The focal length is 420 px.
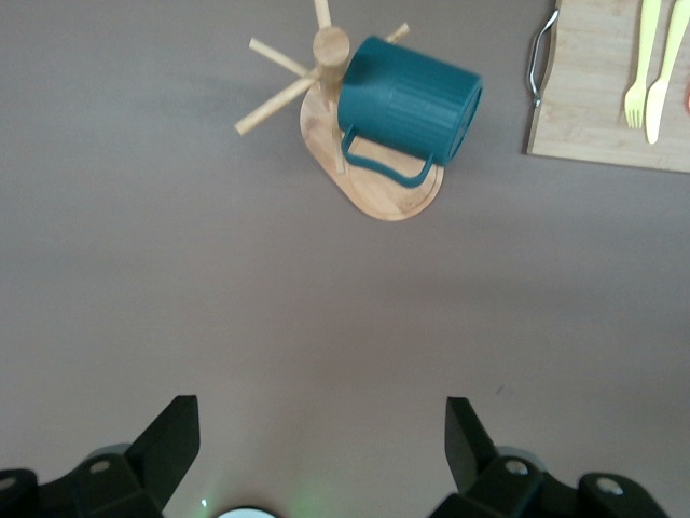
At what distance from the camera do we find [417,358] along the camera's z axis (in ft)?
2.105

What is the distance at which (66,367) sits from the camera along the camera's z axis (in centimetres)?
62.7

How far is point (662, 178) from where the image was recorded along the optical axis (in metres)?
0.589

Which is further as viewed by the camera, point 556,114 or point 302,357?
point 302,357

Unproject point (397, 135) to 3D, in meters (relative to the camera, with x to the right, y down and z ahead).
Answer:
(0.039, -0.102, 0.331)

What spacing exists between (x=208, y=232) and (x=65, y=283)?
22.3cm

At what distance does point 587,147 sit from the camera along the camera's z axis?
55.9cm

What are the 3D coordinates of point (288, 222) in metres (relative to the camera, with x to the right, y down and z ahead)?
(-0.084, -0.057, 0.587)

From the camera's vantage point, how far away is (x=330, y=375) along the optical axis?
64.4 cm

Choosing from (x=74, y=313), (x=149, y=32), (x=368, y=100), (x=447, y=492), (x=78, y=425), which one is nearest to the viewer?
(x=368, y=100)

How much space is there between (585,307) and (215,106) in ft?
1.994

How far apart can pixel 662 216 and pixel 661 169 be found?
7.0 centimetres

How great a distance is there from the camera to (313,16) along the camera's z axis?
1.730ft

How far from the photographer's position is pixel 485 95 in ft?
1.822

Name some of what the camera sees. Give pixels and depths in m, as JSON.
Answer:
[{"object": "cup", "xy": [410, 103], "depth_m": 0.313}]

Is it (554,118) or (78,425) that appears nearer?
(554,118)

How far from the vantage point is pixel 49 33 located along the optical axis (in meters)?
0.521

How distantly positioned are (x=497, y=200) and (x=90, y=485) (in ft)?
1.896
